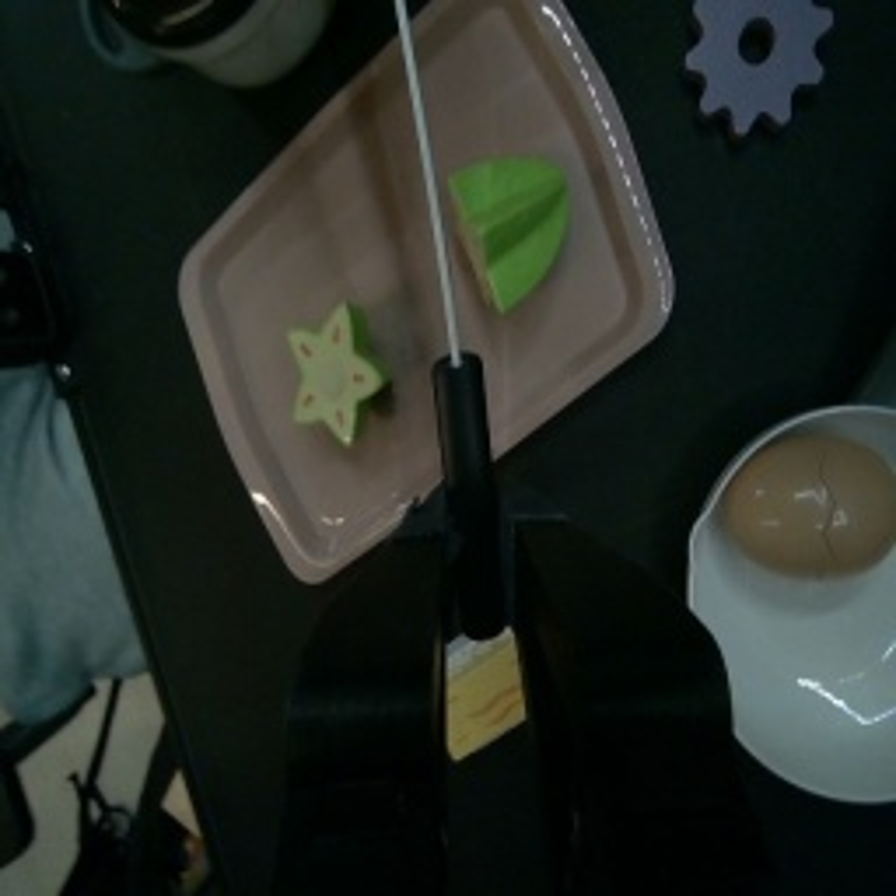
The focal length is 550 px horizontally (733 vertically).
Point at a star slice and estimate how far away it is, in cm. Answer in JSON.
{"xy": [337, 372], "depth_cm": 24.3}
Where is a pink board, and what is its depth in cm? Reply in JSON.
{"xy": [596, 141], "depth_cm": 23.3}
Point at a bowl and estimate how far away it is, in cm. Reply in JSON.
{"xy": [841, 666], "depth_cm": 22.7}
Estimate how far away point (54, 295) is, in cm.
31.3
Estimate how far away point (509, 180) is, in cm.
22.4
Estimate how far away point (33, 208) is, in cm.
31.8
